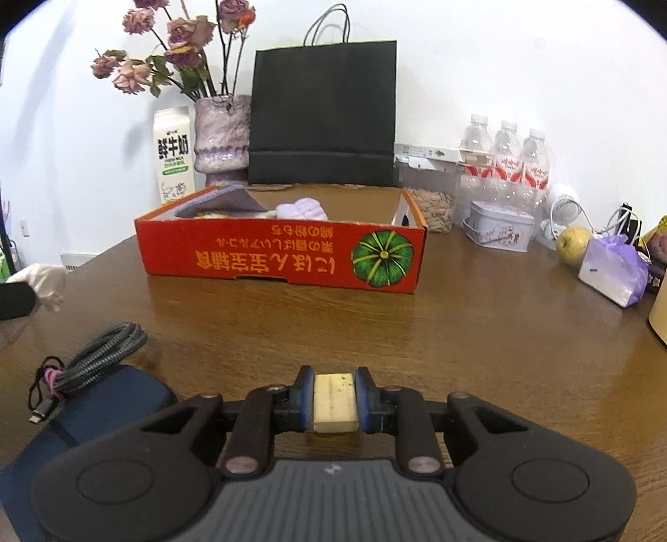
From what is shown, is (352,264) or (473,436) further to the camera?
(352,264)

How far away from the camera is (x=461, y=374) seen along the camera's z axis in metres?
0.21

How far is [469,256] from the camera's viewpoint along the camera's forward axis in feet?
1.37

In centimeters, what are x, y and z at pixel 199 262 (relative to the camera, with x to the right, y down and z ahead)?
(-15.1, -4.3, 31.9)

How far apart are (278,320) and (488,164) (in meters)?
0.44

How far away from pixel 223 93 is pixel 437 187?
414mm

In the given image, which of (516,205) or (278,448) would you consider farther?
(516,205)

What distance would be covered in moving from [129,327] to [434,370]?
225mm

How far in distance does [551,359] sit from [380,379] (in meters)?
0.16

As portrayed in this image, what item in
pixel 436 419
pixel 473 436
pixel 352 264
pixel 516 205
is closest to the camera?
pixel 473 436

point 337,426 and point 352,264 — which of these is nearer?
point 337,426

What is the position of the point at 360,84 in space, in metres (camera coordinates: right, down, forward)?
(0.040, -0.339, 0.399)

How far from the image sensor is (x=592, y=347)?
22.9 centimetres

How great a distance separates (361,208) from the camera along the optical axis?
1.600 ft

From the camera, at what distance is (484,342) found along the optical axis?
0.24 meters

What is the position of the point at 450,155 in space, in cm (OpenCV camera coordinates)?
(17.2, -21.6, 40.5)

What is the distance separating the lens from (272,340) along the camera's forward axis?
240mm

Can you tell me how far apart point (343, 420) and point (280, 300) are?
20.2 cm

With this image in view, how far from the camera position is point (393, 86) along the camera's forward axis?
0.38 m

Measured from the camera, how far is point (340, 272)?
306mm

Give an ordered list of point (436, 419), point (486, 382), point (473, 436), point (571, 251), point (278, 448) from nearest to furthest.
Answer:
point (473, 436), point (436, 419), point (278, 448), point (486, 382), point (571, 251)

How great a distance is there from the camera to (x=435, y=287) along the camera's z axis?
327mm

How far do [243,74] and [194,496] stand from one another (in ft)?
2.34
